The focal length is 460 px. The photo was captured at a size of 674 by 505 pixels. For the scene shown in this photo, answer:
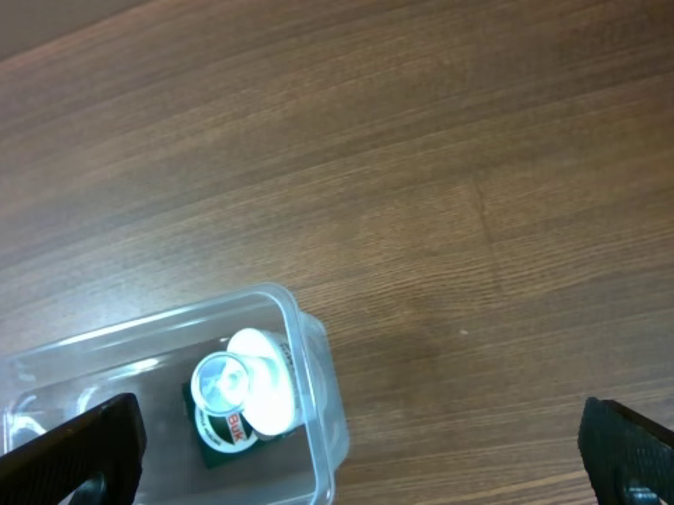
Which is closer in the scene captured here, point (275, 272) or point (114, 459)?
point (114, 459)

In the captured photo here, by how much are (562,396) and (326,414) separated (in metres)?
0.162

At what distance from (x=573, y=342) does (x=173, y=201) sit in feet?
1.130

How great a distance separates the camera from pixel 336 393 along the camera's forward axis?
1.108 ft

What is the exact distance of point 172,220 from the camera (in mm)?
410

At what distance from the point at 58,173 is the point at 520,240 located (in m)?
0.427

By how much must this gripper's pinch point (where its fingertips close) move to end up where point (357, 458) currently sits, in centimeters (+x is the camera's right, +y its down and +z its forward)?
(0.8, 11.3, 23.2)

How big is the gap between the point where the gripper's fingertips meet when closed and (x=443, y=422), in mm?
247

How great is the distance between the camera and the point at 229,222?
1.295 ft

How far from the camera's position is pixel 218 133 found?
16.41 inches

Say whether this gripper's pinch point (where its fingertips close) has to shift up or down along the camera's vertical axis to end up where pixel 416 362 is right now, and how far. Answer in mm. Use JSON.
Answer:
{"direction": "down", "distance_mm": 46}

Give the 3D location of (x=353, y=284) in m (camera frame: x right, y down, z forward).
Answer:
(0.013, 0.024, 0.354)

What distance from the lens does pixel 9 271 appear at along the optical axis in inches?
17.54

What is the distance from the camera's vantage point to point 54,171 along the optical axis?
0.457 metres

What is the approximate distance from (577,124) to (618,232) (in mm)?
89

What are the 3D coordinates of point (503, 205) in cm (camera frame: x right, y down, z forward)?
(12.6, -3.6, 33.6)

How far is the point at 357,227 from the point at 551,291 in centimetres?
15.2

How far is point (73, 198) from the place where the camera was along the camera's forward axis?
0.444 meters

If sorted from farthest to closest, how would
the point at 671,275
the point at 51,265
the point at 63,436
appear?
the point at 51,265, the point at 671,275, the point at 63,436

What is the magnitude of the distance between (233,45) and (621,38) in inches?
13.18

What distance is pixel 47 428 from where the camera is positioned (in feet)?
1.304

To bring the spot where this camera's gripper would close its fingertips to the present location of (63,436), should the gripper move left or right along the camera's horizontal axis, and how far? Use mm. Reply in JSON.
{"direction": "left", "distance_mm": 50}

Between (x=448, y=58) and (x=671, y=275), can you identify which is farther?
(x=448, y=58)

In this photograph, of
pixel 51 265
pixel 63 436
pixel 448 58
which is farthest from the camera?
pixel 51 265

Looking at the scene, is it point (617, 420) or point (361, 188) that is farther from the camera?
point (361, 188)

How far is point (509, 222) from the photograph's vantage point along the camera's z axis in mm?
332

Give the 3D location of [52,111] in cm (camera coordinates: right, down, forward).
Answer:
(-28.2, -14.1, 47.4)
